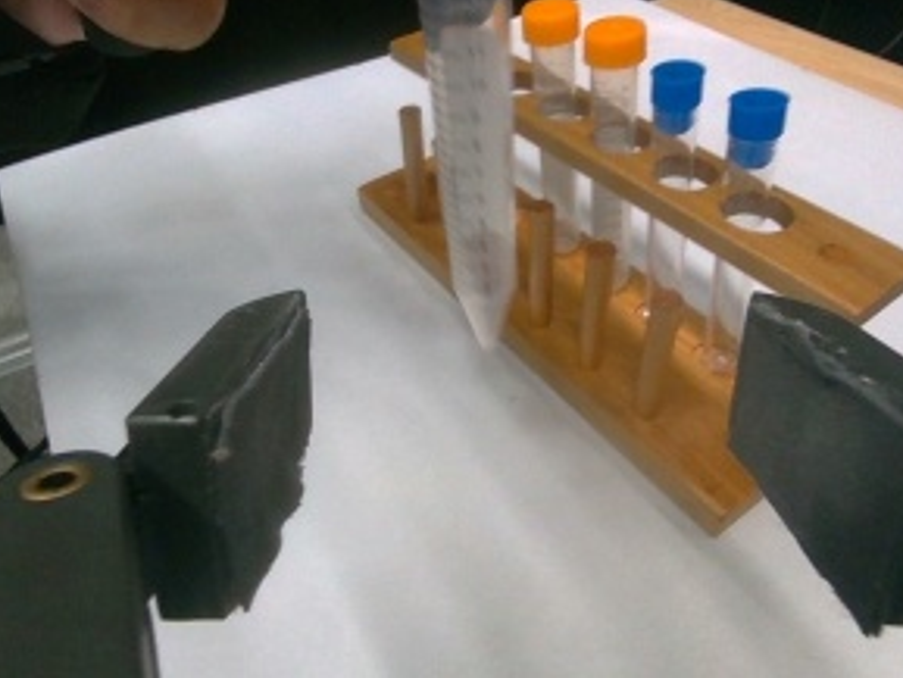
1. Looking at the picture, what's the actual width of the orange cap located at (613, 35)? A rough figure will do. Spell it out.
two centimetres
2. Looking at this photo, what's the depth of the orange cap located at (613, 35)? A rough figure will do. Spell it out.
twenty-two centimetres
